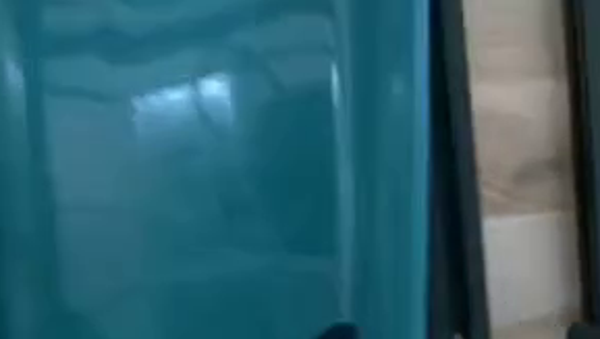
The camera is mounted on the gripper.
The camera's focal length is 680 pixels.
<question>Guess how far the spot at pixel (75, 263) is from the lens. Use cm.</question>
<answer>approx. 21.9 cm</answer>
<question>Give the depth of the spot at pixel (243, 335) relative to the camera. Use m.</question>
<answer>approx. 0.217 m</answer>
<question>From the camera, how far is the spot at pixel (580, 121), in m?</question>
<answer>approx. 0.203 m</answer>
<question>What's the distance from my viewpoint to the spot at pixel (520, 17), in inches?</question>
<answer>approx. 8.1 in</answer>
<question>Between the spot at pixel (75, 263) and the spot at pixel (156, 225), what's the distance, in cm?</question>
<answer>approx. 2.8 cm</answer>
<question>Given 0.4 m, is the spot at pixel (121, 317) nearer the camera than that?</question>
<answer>yes</answer>
